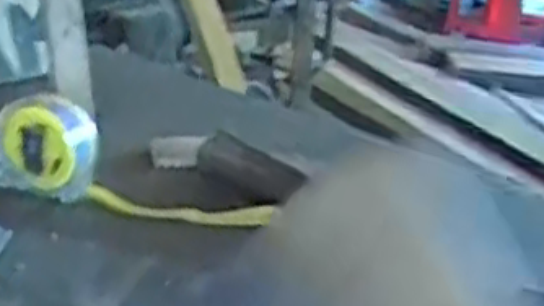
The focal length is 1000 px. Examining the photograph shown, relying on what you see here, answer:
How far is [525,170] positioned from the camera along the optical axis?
2252 millimetres

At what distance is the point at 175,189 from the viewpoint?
0.69 meters

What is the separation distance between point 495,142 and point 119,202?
1875 millimetres

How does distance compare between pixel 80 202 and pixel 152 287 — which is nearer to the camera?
pixel 152 287

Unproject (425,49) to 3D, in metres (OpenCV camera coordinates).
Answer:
(0.437, -0.295, 2.912)

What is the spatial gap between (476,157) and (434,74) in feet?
1.73

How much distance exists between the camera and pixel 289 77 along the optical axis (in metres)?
2.55

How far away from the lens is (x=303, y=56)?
100.56 inches

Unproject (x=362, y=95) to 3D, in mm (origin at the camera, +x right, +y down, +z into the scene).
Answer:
(235, -151, 2657)

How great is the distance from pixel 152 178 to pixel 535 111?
2034 mm

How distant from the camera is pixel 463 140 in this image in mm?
2430

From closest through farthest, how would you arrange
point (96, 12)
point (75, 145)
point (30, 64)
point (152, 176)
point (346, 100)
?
point (75, 145) < point (152, 176) < point (30, 64) < point (96, 12) < point (346, 100)

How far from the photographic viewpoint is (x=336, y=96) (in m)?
2.60

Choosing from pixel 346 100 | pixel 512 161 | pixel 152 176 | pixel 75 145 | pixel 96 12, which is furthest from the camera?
pixel 346 100

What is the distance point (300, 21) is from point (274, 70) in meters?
0.20

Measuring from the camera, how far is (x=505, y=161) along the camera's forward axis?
7.417ft

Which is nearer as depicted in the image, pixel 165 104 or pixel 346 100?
pixel 165 104

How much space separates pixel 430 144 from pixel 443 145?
30 millimetres

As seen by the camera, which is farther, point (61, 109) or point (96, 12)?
point (96, 12)

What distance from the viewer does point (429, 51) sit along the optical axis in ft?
9.46

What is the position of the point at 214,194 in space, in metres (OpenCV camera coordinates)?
(-0.039, 0.028, 0.680)

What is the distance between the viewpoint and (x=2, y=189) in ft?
2.15

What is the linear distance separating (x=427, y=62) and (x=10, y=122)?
2.29 meters
